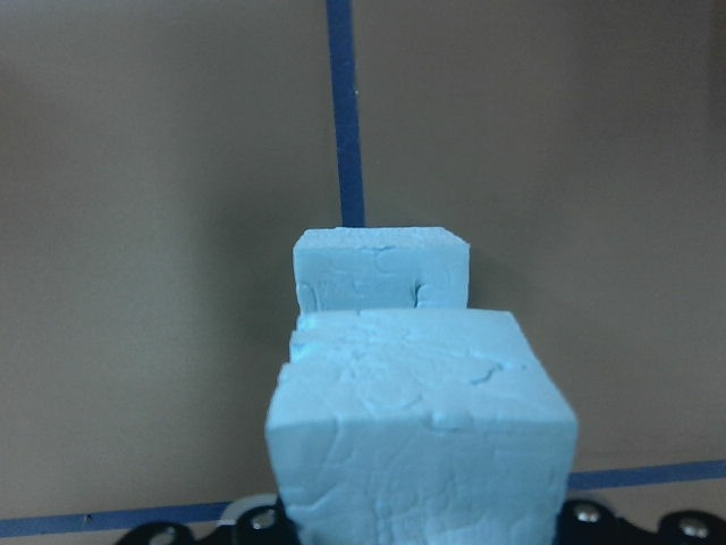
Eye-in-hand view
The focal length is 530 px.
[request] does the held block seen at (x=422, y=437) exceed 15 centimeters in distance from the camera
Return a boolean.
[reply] false
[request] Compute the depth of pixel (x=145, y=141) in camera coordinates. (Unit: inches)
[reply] about 8.6 inches
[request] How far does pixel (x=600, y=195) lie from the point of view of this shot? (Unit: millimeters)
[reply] about 226 millimeters
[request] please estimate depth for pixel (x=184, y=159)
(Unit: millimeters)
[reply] about 221 millimeters
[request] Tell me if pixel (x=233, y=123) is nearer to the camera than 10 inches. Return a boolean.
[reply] true
